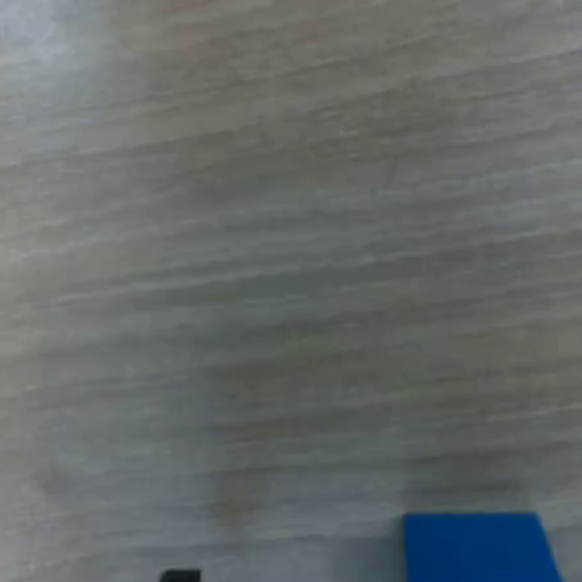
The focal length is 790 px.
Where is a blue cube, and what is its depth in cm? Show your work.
Pixel: (477, 567)
Opposite edges: (407, 567), (556, 567)
Size in pixels = 556 - 407 = 149 px
Physical size ≈ 2.5 cm
Depth = focal length · physical size / size in pixels = 790 · 2.5 / 149 = 13.3 cm
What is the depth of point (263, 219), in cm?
14.7
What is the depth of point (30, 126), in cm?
14.9
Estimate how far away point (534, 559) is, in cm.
13.7
